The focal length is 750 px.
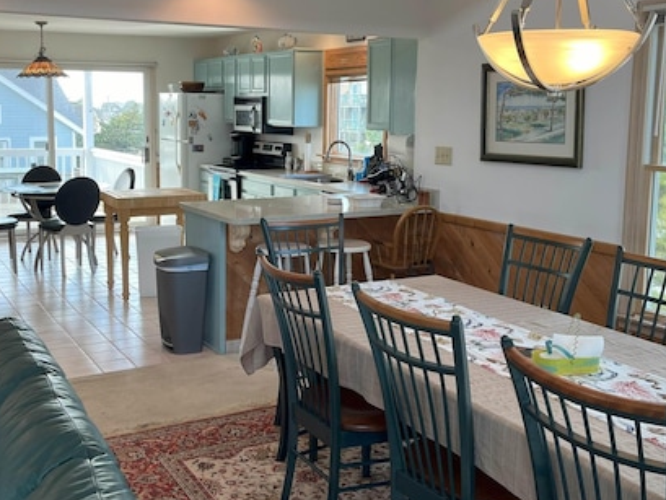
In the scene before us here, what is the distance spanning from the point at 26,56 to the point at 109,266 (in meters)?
3.79

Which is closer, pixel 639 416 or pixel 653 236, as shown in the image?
pixel 639 416

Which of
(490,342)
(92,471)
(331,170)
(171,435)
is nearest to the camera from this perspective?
(92,471)

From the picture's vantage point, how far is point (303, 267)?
4.73m

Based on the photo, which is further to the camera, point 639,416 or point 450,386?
point 450,386

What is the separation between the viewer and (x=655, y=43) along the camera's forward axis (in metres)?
3.81

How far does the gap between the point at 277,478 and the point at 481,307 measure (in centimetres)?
107

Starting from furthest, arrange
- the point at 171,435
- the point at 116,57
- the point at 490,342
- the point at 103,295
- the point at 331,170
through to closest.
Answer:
the point at 116,57
the point at 331,170
the point at 103,295
the point at 171,435
the point at 490,342

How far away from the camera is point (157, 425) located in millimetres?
3587

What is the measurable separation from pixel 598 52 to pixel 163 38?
8069mm

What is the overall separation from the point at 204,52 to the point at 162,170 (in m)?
1.69

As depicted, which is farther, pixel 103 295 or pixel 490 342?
pixel 103 295

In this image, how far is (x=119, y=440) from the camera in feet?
11.2

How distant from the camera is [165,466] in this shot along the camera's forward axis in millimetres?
3179

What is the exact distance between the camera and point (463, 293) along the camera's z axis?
3249 mm

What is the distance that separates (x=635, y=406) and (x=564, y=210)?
310 cm

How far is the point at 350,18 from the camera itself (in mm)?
4984

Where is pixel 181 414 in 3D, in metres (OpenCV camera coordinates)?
(-0.75, 0.81, 3.73)

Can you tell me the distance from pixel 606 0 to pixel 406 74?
179cm

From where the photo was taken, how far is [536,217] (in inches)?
181

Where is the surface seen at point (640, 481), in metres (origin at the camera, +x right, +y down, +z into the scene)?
(0.60, 0.45, 1.53)

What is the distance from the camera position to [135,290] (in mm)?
6349

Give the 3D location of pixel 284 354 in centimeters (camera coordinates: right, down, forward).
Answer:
(-19, 39, 286)
